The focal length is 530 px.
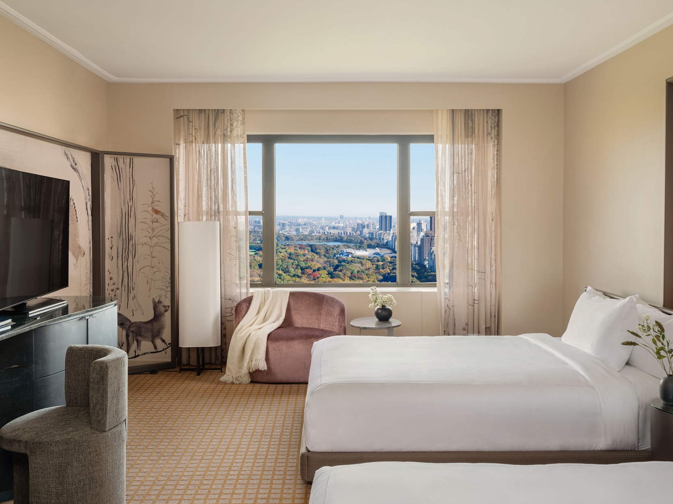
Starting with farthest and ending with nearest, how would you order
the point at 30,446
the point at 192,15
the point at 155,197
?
1. the point at 155,197
2. the point at 192,15
3. the point at 30,446

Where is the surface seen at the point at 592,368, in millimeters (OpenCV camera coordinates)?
(1474, 673, 3060)

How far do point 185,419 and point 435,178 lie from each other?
3.32m

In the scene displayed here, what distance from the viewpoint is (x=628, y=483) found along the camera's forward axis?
5.66ft

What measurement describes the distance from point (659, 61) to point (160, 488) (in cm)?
429

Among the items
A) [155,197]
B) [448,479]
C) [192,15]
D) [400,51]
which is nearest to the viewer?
[448,479]

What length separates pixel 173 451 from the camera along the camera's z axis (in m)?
3.38

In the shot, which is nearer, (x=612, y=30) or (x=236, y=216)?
(x=612, y=30)

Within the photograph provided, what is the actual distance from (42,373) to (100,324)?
0.59m

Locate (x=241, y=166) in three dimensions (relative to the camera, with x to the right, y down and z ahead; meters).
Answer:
(-0.97, -0.88, 5.43)

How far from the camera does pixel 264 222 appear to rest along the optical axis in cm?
577

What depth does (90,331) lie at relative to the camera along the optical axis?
328 cm

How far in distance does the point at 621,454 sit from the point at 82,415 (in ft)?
8.88

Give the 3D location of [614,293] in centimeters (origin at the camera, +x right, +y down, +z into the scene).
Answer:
(227, 34, 432)

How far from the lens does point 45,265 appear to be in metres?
3.52

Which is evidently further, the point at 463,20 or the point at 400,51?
the point at 400,51

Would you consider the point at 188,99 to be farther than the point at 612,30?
Yes

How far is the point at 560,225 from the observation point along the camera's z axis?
17.5 ft

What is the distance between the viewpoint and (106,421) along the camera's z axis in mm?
2429

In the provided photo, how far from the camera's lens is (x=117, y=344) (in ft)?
14.9

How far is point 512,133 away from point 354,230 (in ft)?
6.35

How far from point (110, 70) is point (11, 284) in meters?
2.66

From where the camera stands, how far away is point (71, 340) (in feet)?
10.0
